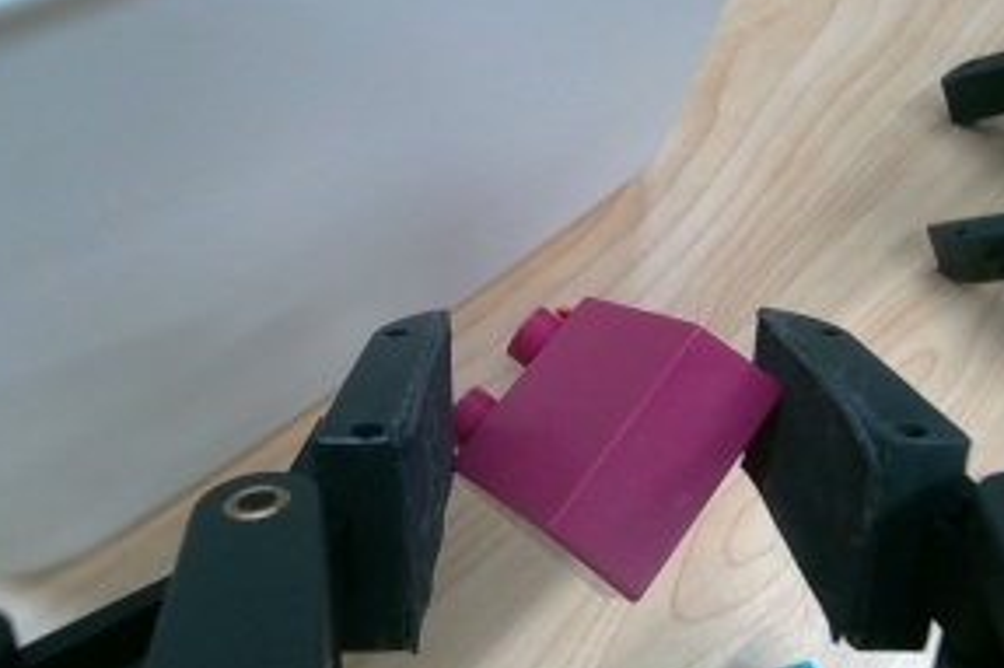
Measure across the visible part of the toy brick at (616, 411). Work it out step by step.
Physical size: about 3.0 cm
Opposite edges: (535, 527), (680, 321)
Size in pixels = sqrt((680 - 535)^2 + (527 - 321)^2) = 252 px
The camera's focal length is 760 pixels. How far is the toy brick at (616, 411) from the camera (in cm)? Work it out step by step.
Distance from the camera = focal length * physical size / size in pixels = 760 * 3.0 / 252 = 9.0 cm
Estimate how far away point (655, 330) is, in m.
0.095
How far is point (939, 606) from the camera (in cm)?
7.2
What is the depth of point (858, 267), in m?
0.261
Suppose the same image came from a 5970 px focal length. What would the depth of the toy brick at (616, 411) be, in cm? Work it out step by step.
Distance from the camera = focal length * physical size / size in pixels = 5970 * 3.0 / 252 = 71.1 cm
